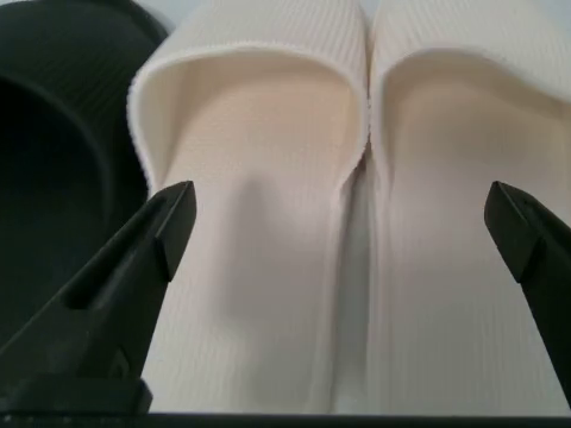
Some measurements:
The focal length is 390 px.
**How much distance separates the camera from the point at column 16, row 209?**
approximately 17.8 cm

**How do the point at column 324, row 371 and the point at column 347, row 172 compare, which is closer to the camera?**
the point at column 324, row 371

**Give me the depth of the point at column 328, row 369.**
approximately 16.0 cm

**What's the camera depth reading for the point at column 551, row 333?**
approximately 8.8 cm

**Looking at this photo, what's the depth of the point at column 393, row 285?**
approximately 17.1 cm

**Kindly provide the distance between the point at column 560, row 276 and the point at column 347, row 172.**
approximately 11.5 cm

